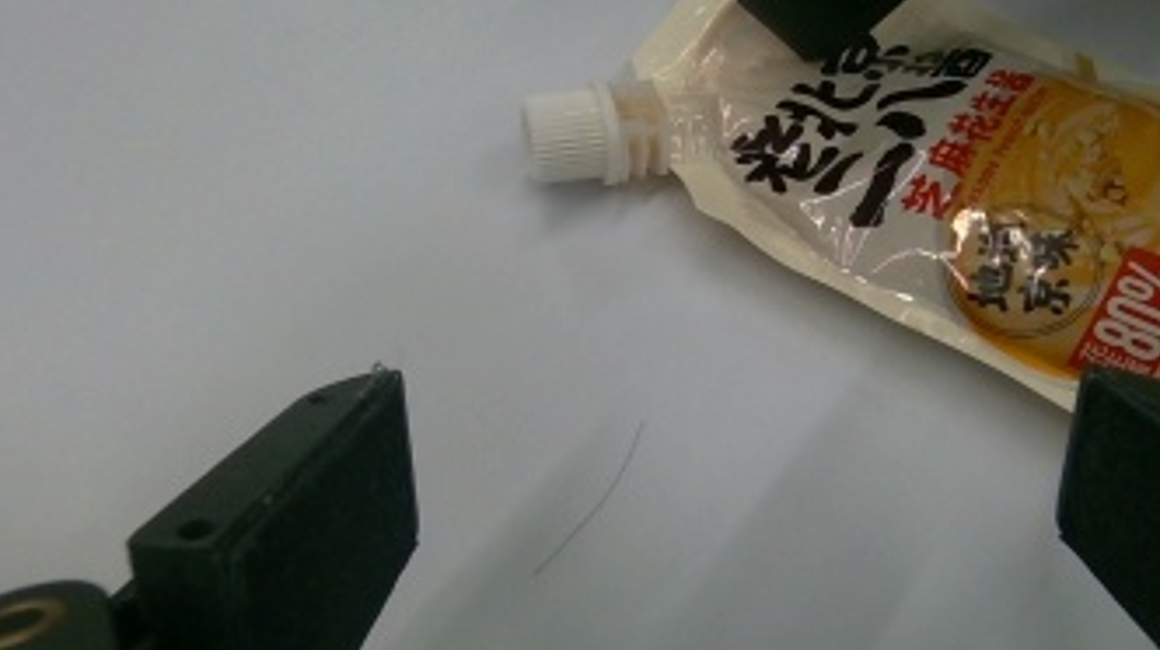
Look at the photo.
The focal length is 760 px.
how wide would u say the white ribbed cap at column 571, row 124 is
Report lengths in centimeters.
1.8 centimeters
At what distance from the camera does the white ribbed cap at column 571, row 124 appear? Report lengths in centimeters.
14.9 centimeters
